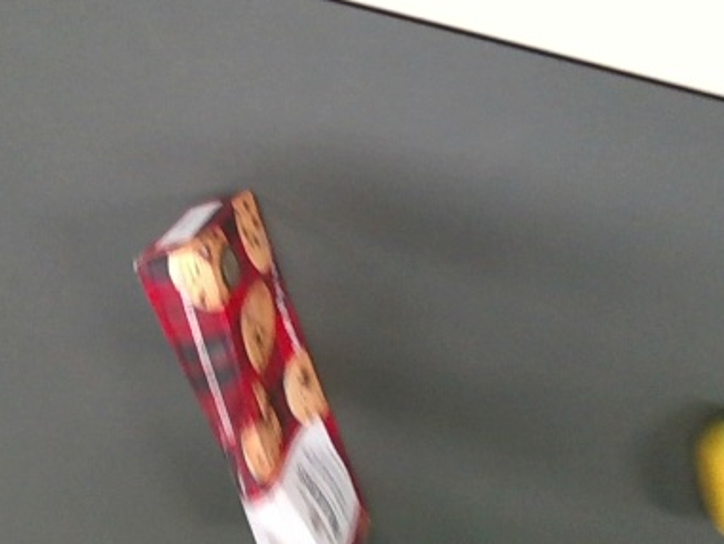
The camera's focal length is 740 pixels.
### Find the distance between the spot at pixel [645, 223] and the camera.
43.8 centimetres

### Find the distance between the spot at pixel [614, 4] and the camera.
39.7 centimetres

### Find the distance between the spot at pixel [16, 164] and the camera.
44.7 centimetres

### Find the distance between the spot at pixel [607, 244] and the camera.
44.3 centimetres

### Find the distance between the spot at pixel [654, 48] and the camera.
40.2 centimetres

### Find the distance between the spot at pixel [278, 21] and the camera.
41.1 centimetres

